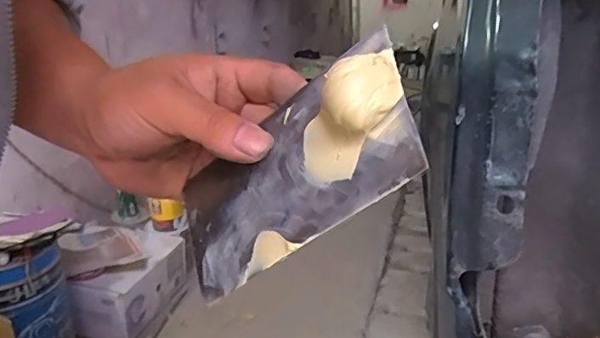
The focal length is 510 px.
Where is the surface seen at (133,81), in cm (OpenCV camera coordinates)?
(-8.1, -4.3, 24.8)

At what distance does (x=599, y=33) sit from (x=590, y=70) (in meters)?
0.022

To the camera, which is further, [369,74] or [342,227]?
[342,227]

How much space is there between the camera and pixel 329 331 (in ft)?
4.789

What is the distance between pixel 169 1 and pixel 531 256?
2016 mm

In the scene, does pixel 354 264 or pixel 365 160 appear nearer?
pixel 365 160

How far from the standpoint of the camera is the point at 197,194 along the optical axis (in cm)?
27.4

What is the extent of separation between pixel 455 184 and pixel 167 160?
0.543 feet

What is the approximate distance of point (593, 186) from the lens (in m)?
0.329

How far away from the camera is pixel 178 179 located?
0.281 m

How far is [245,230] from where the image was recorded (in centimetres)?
24.2

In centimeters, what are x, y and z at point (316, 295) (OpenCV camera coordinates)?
(5.2, 39.4, 159.0)

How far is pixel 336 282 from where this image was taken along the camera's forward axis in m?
1.637

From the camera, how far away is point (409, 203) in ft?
8.183

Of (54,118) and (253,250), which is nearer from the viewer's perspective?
(253,250)

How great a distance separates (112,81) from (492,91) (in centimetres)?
19.7

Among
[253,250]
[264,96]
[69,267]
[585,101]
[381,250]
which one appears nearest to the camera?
[253,250]

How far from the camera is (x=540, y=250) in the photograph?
36.9 centimetres

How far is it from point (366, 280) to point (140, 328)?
725 mm

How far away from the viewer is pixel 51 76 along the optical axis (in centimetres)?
28.8

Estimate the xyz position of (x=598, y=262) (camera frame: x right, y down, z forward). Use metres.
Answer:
(0.194, 0.061, 0.331)

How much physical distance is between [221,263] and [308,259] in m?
1.484

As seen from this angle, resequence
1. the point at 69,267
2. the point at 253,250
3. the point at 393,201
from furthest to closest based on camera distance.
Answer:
the point at 393,201 → the point at 69,267 → the point at 253,250
